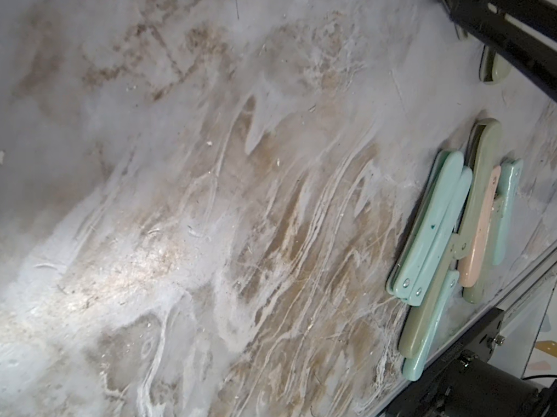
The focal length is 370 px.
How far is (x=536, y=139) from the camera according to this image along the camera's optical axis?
0.404 meters

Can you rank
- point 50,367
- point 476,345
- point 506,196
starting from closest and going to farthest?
1. point 50,367
2. point 506,196
3. point 476,345

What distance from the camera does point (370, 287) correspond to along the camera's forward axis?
0.884 ft

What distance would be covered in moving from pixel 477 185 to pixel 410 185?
0.075 m

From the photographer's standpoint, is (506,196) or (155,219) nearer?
(155,219)

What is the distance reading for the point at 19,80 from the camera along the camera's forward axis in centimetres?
9.5

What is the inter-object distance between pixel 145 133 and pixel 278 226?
3.28 inches

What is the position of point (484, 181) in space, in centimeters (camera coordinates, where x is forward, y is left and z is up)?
(32.2, -14.3, 1.5)

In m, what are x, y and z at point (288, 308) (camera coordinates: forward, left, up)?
(0.210, -0.005, -0.053)

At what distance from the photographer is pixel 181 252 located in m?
0.149

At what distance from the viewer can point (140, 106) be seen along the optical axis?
12.3 cm

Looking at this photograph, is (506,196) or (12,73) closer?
(12,73)

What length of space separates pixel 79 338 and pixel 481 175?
29.6 cm

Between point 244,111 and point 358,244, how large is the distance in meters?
0.121

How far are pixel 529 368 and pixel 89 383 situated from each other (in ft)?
2.481

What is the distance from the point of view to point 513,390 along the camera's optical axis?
0.381 metres

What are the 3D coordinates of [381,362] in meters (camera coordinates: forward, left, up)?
(0.314, -0.080, -0.118)

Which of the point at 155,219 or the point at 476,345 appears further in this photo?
the point at 476,345

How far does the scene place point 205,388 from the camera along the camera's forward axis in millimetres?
178

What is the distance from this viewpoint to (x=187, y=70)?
0.134 metres

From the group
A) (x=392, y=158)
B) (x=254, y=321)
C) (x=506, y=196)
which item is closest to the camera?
(x=254, y=321)

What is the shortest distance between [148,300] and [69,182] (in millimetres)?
56

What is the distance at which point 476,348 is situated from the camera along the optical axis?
1.432 feet
